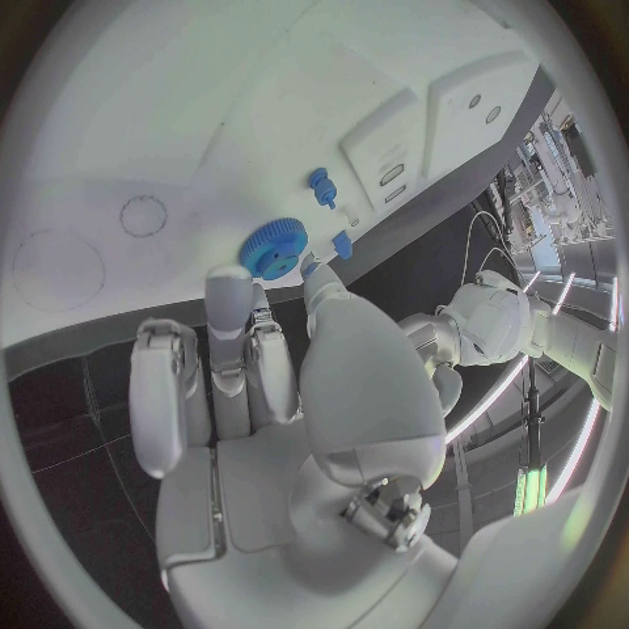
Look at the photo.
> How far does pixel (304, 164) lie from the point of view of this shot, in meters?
0.088 m.
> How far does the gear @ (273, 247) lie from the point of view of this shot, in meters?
0.127 m.
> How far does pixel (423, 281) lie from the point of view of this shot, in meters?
0.566 m.
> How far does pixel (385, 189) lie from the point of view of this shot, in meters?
0.137 m.
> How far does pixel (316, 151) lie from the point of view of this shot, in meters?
0.083 m.
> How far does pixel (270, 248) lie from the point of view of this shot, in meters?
0.127 m.
